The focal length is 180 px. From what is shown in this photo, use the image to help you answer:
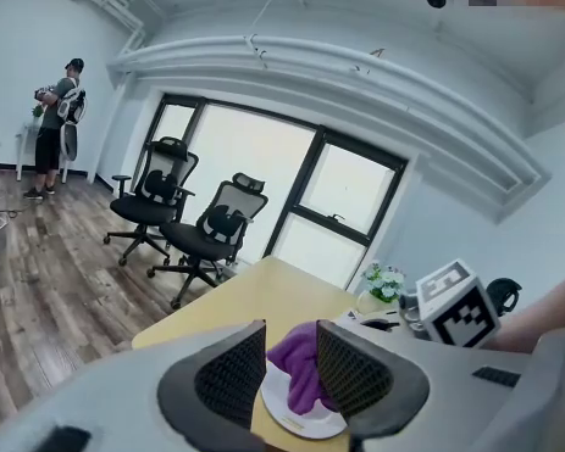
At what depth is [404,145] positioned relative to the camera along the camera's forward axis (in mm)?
1343

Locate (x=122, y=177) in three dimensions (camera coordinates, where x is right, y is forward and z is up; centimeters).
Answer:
(-138.1, 129.8, 42.7)

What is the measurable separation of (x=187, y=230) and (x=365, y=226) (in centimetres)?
165.4

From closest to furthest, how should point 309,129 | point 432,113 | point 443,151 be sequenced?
1. point 432,113
2. point 443,151
3. point 309,129

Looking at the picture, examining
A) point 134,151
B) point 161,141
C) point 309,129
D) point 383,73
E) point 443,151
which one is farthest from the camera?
point 134,151

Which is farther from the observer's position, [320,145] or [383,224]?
[320,145]

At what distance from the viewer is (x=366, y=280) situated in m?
0.57

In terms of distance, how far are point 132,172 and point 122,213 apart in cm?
192.8

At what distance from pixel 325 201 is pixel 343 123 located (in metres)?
0.78

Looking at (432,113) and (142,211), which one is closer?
(432,113)

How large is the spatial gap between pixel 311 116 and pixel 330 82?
0.38 meters

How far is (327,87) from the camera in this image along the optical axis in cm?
141.5

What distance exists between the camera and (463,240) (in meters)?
1.24

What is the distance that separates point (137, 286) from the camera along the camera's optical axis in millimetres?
1137

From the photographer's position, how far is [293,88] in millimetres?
1543

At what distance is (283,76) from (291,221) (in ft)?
4.83

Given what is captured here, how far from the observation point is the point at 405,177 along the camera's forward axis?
1458 mm

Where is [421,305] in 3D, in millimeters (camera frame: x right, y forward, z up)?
(133, 142, -76)

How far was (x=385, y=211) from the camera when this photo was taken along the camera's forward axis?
1.67 m

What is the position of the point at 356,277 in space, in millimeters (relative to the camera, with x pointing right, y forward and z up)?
(731, 1695, -506)

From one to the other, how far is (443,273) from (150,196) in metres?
2.20

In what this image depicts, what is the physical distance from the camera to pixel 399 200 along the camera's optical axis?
55.10 inches

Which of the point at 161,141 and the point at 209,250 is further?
the point at 161,141
